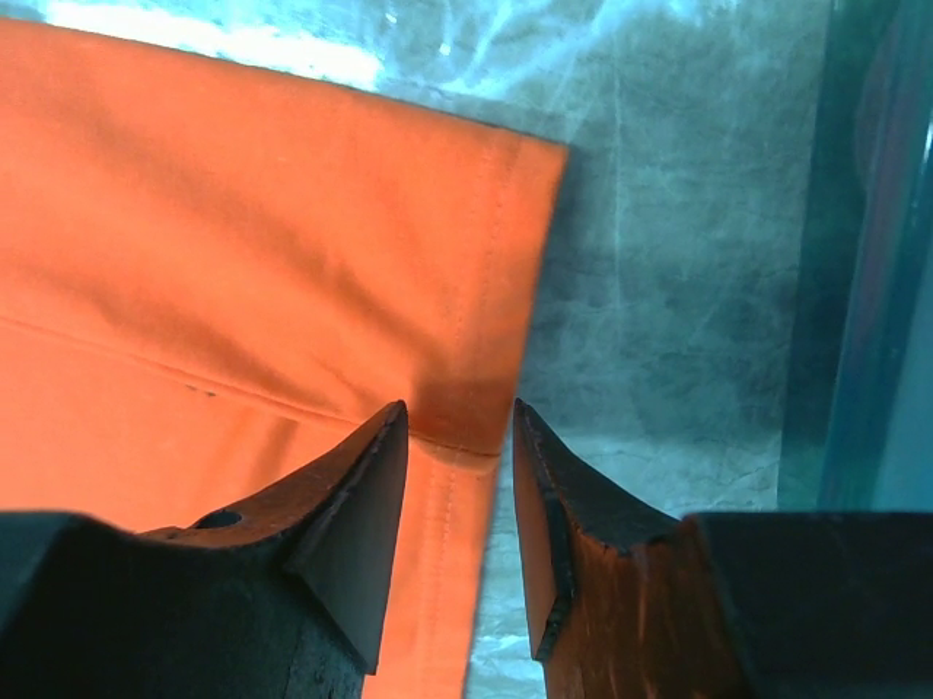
Along the direction of approach, how far does the orange cloth at pixel column 251, row 255 lie ahead of the tips?
A) 22 millimeters
B) 32 millimeters
B

Gripper needs to go left or right to reach the orange cloth at pixel column 251, row 255?
A) right
B) left
B

